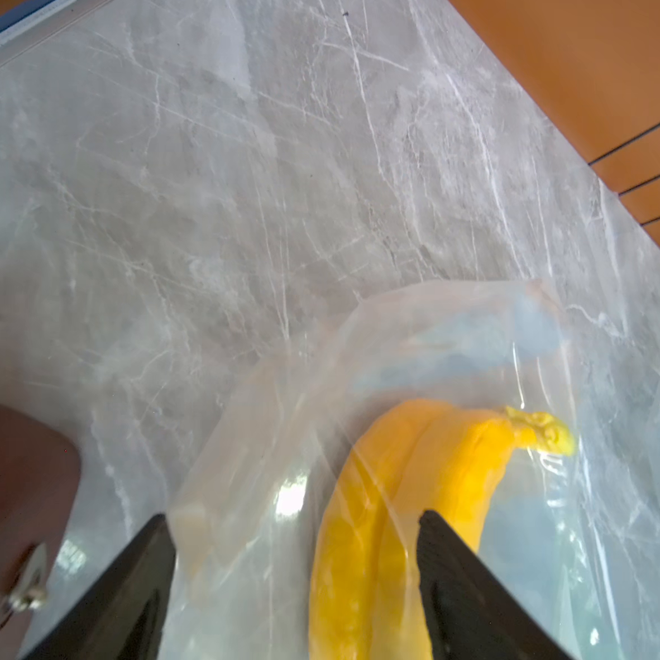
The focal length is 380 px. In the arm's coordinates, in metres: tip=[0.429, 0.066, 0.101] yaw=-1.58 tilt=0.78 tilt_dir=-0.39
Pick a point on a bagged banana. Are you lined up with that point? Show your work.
Bagged banana: pixel (411, 472)
Going straight down, the gripper lands at: (234, 481)
Gap right in the image ≈ 0.065 m
Gap up in the image ≈ 0.006 m
Image right, in the arm's axes = (cos(yaw), sin(yaw)) = (cos(-1.58), sin(-1.58)) = (-0.009, -1.000)
Image up, in the arm's axes = (-sin(yaw), cos(yaw)) = (1.000, -0.009)
Move = gap right · image right + gap up · image up = 0.065 · (-0.009, -1.000) + 0.006 · (1.000, -0.009) = (0.005, -0.065) m
New position = tip + move = (0.429, 0.066) + (0.005, -0.065) = (0.434, 0.001) m
Distance to move = √(0.005² + (-0.065)²) = 0.065 m
Lined up (within 0.02 m)? 0.065 ≥ 0.02, so no
